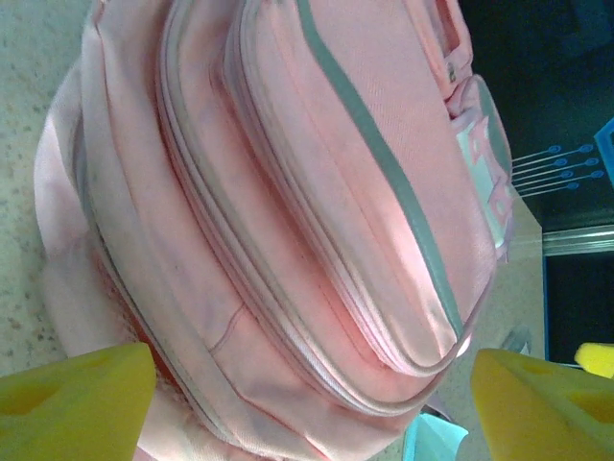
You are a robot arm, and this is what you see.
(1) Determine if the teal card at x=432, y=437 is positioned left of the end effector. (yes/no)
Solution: no
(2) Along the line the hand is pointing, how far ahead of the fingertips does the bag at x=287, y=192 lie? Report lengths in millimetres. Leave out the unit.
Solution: 81
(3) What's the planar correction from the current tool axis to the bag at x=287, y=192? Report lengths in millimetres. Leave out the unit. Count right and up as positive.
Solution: (-11, 15)
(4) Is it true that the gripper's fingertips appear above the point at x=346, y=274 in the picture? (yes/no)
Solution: no
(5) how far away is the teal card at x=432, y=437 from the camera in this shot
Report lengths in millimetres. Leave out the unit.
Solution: 365
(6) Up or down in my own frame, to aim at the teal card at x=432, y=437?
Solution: down
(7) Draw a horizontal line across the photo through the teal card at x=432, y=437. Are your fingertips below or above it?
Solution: above
